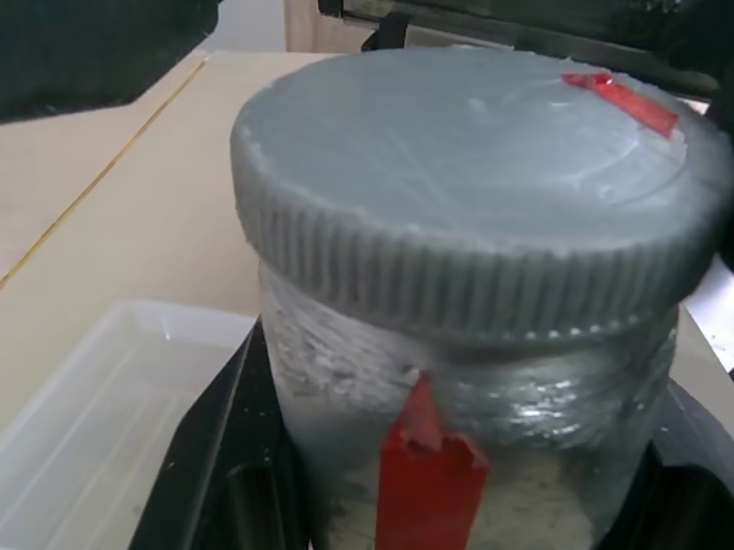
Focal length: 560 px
<question>Which is further into the scene, the box at pixel [91, 455] or pixel [0, 340]?</question>
<answer>Pixel [0, 340]</answer>
<question>Need depth of pixel [109, 422] from the camera.</question>
<answer>Approx. 23.0 cm</answer>
<question>Compute the depth of pixel [283, 429] in camera coordinates.</question>
<answer>Approx. 6.4 cm</answer>
